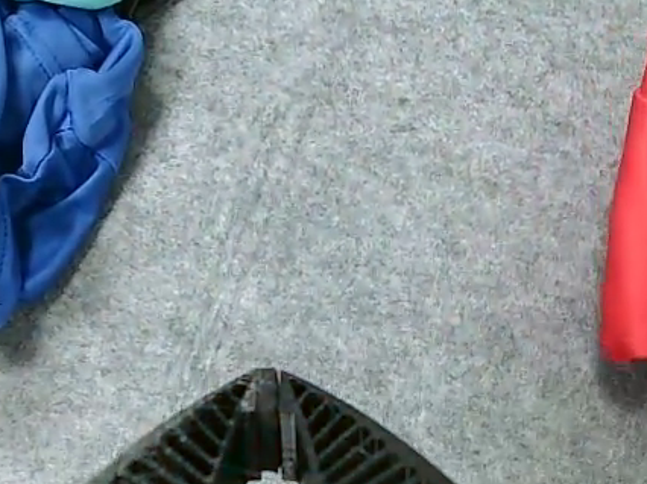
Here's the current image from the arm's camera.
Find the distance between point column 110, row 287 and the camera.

0.305m

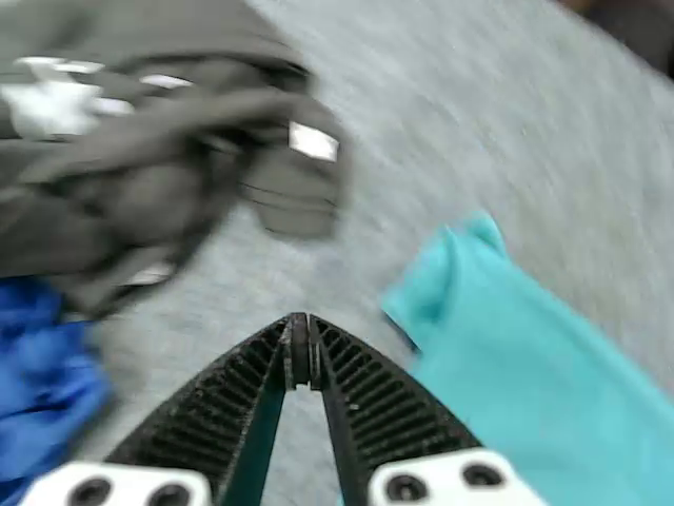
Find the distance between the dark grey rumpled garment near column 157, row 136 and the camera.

0.206m

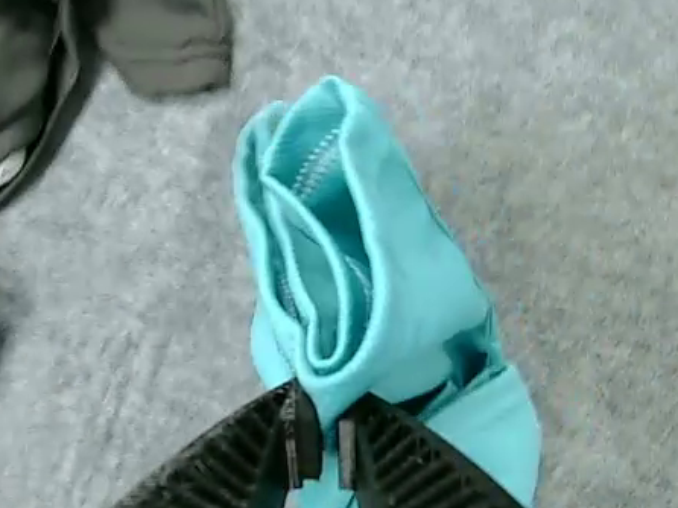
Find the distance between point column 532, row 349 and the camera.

0.287m

